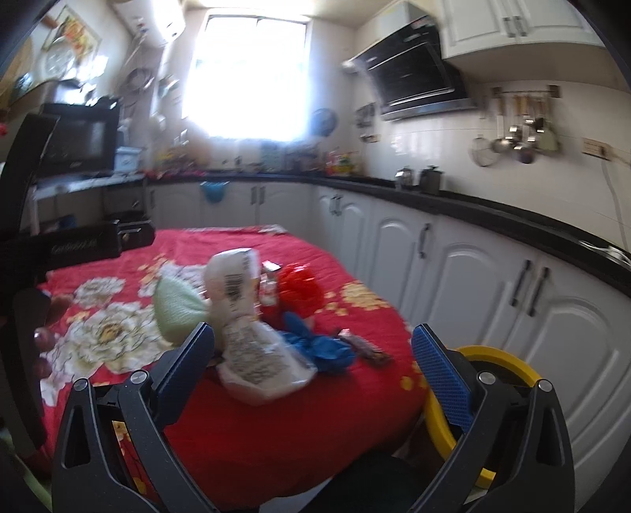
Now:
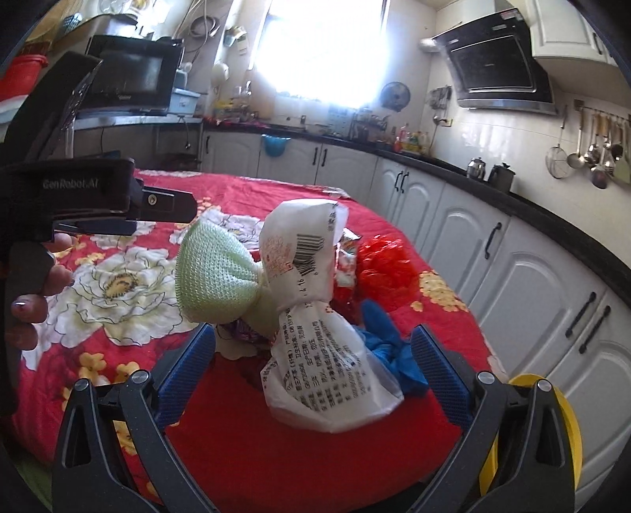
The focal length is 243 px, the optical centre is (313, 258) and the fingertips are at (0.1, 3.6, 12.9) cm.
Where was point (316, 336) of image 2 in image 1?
[245, 336]
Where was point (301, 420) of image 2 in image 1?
[248, 391]
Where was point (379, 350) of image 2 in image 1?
[298, 343]
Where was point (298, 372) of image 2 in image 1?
[238, 360]
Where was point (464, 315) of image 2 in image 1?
[385, 311]
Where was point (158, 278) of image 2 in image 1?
[138, 323]
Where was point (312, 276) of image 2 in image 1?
[239, 300]
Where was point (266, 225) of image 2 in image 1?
[206, 272]
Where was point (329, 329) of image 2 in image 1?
[254, 331]
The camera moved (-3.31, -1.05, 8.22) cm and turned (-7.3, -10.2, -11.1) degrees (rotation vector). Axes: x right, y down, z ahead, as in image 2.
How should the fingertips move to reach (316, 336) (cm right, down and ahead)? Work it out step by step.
Same point in image 1: (245, 336)
Lens distortion: small
With the camera's turn undone = (245, 336) rotated by (7.3, 10.2, 11.1) degrees = (281, 292)
Shift in y = 292 − 336 = -44 px
Pixels from centre = 292 − 258 = 34 px
Depth = (focal length × move down − pixels from centre × move ahead) ÷ shift = (243 × (-1.05) − 34 × 8.22) ÷ (-44) = (-255.15 − 279.48) ÷ (-44) = -534.63 ÷ (-44) = 12.2 cm
Right of the camera = (x − centre x) × depth ÷ focal length = (316 − 313) × 12.2 ÷ 243 = 0.2 cm
Down from the camera = (y − centre y) × depth ÷ focal length = (336 − 258) × 12.2 ÷ 243 = 3.9 cm
Offset = (right, down, depth) − fingertips = (0.2, 3.9, 12.2) − (0.1, 3.6, 12.9) = (0.1, 0.3, -0.7) cm
Would closing now pinch that exact spot? yes
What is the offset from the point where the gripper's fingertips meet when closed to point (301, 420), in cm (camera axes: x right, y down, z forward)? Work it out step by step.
Same point in image 1: (248, 391)
Lens distortion: large, but it has little effect on this depth
With the camera's turn undone = (248, 391) rotated by (7.3, 10.2, 11.1) degrees = (276, 340)
Shift in y = 340 − 420 = -80 px
Pixels from centre = 340 − 258 = 82 px
Depth = (focal length × move down − pixels from centre × move ahead) ÷ shift = (243 × (-1.05) − 82 × 8.22) ÷ (-80) = (-255.15 − 674.04) ÷ (-80) = -929.19 ÷ (-80) = 11.6 cm
Right of the camera ≈ -0.7 cm
Down from the camera ≈ 9.2 cm
Offset = (right, down, depth) − fingertips = (-0.7, 9.2, 11.6) − (0.1, 3.6, 12.9) = (-0.8, 5.6, -1.3) cm
Would closing now pinch that exact spot? no
